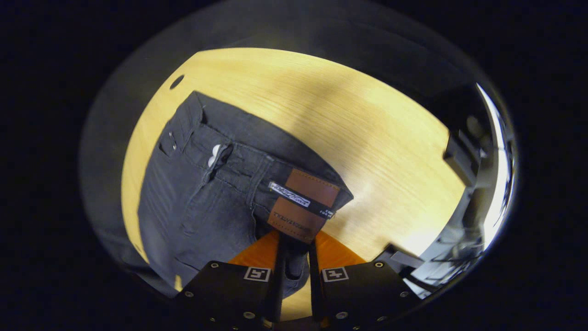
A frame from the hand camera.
foreground pick, the spot at pixel 265,243 vs the spot at pixel 269,102 = spot at pixel 265,243
the spot at pixel 379,114 depth (from camera) (metres) = 0.13
the waist @ 257,173 distance from viewpoint (metres) = 0.14
3D dist the waist @ 257,173 to the spot at pixel 259,131 (metres) = 0.05
measured distance the spot at pixel 191,214 to the spot at pixel 353,159 (metres) = 0.20
viewer distance to the spot at pixel 347,70 (metres) = 0.14
real distance the spot at pixel 347,70 to the spot at pixel 379,114 (metres) = 0.08
